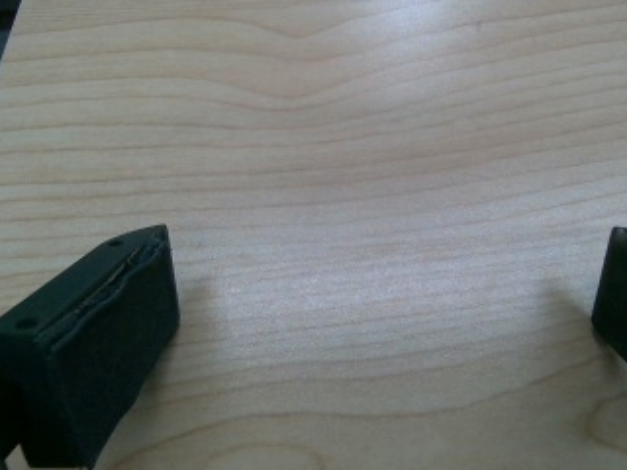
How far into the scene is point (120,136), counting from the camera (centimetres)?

16.8

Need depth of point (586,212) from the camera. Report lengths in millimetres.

139

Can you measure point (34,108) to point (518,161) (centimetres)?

18.9

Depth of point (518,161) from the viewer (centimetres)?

14.9

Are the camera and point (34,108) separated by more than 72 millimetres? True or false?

True

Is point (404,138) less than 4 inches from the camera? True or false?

False

